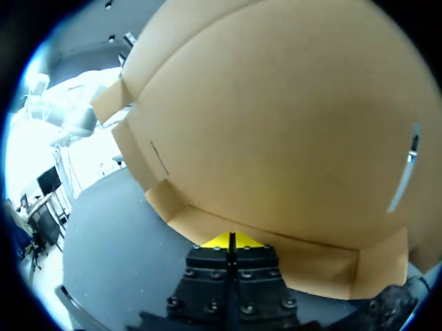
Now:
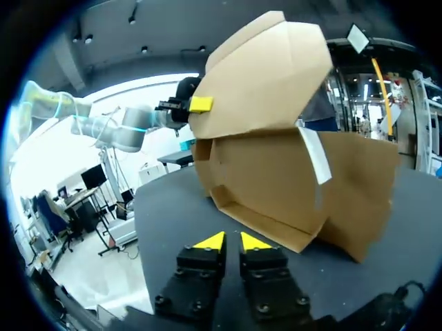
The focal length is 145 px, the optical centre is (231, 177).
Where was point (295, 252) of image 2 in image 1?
[336, 299]
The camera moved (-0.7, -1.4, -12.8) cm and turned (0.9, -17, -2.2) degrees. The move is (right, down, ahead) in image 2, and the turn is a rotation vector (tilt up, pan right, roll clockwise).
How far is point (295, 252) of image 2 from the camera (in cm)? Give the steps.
Same point in image 1: (336, 299)
Lens distortion: too large to triangulate
Estimated depth ≈ 15.3 cm
